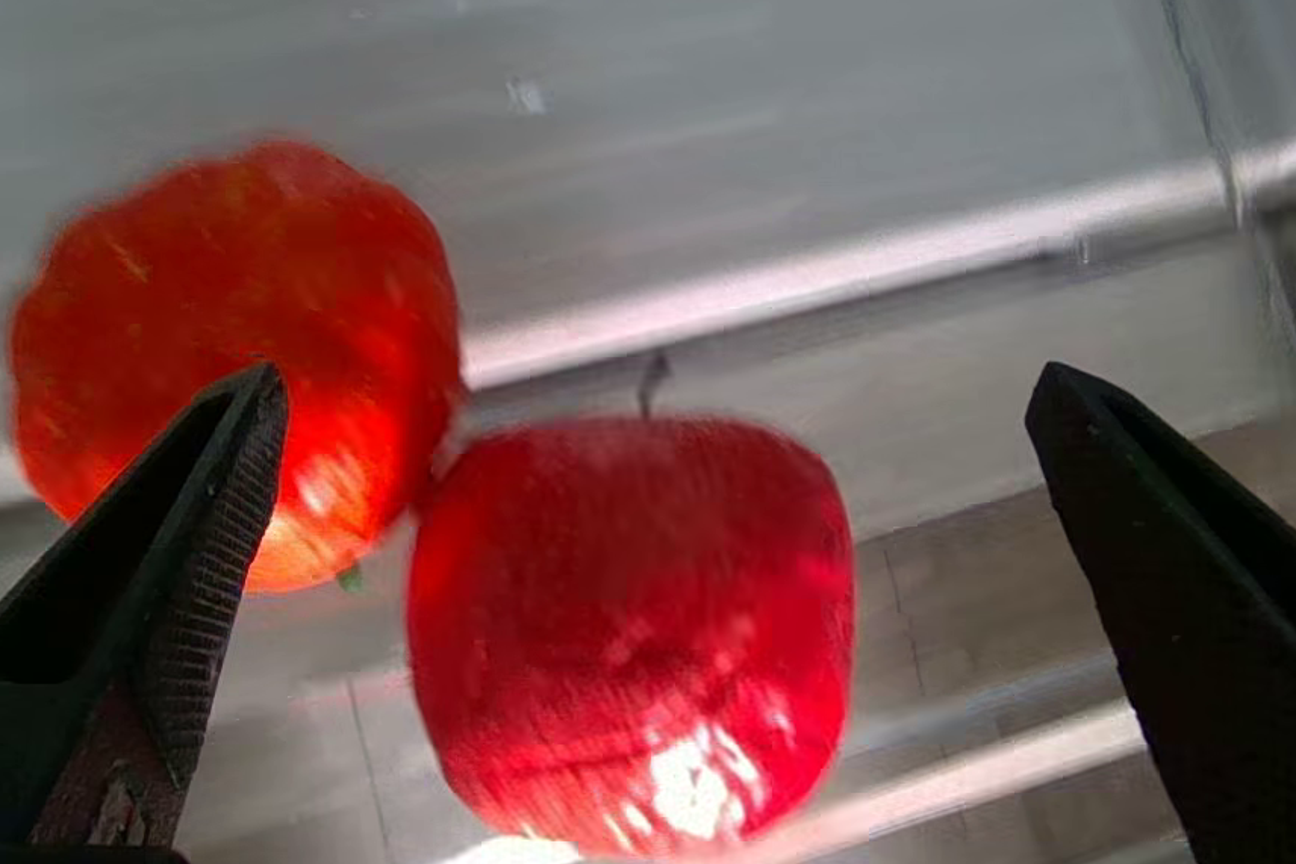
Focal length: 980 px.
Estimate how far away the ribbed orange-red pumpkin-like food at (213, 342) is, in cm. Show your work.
Physical size ≈ 7.2 cm
Edges: (36, 273), (446, 433)
Apparent size = sqrt((446 - 36)^2 + (433 - 273)^2) = 440 px
Depth = focal length * physical size / apparent size = 980 * 7.2 / 440 = 16.0 cm
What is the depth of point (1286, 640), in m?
0.075
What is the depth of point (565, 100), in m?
0.244
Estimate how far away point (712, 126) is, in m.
0.247
